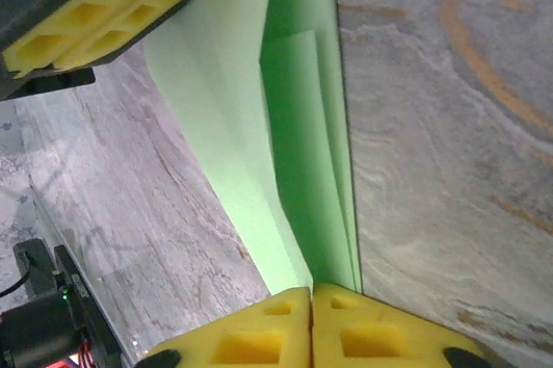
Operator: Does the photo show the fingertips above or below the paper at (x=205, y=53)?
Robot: below
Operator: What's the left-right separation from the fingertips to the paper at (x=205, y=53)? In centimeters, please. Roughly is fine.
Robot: left by 3 cm
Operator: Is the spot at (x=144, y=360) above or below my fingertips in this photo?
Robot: below
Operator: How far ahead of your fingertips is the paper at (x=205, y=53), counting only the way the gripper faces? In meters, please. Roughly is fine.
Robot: ~0.04 m
